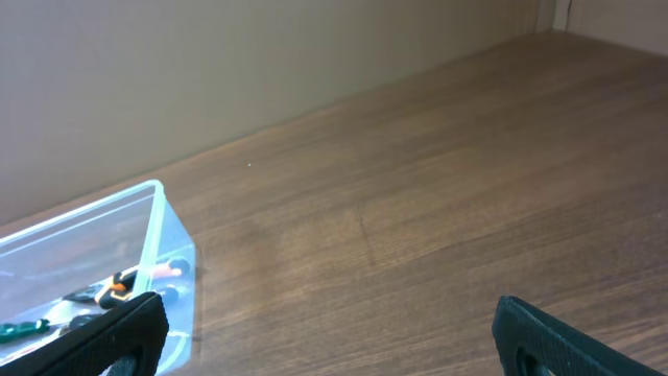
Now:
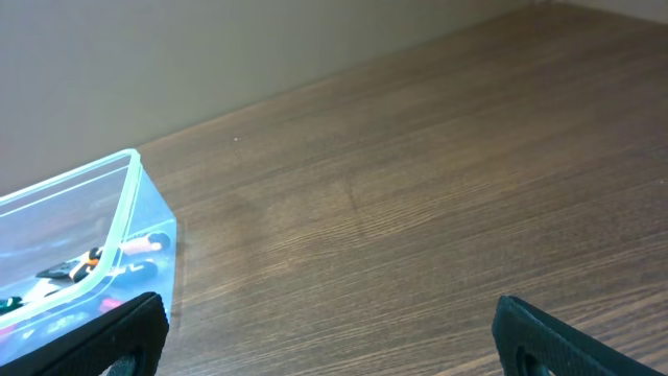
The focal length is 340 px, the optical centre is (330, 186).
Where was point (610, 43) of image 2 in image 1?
[608, 74]
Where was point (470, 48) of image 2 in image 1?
[474, 77]
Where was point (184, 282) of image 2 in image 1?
[203, 307]
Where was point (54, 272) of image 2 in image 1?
[80, 295]
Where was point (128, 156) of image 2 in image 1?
[153, 186]
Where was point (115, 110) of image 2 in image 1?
[134, 136]
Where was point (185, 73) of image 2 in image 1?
[201, 101]
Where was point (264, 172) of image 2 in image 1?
[278, 199]
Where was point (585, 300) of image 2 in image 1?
[586, 332]
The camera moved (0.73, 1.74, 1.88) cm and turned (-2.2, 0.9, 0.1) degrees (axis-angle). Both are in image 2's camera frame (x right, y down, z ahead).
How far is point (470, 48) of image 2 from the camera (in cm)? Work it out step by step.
Same point in image 1: (474, 77)
Lens distortion: small
Corrected for the turn = (474, 77) rotated by (2.2, -0.9, -0.1) degrees = (469, 63)
Parallax in y = 63 - 48 = 15 px
Pixels from centre = 63 - 186 = -123 px
Depth = (focal length * move down - pixels from centre * move ahead) / parallax = (340 * 1.74 - (-123) * 1.88) / 15 = (591.6 - (-231.24)) / 15 = 822.84 / 15 = 54.9 cm
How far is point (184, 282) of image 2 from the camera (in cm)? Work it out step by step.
Same point in image 1: (203, 307)
Lens distortion: small
Corrected for the turn = (203, 307) rotated by (2.2, -0.9, -0.1) degrees = (199, 293)
Parallax in x = 199 - 184 = 15 px
Pixels from centre = 199 - 330 = -131 px
Depth = (focal length * move right - pixels from centre * move ahead) / parallax = (340 * 0.73 - (-131) * 1.88) / 15 = (248.2 - (-246.28)) / 15 = 494.48 / 15 = 33.0 cm
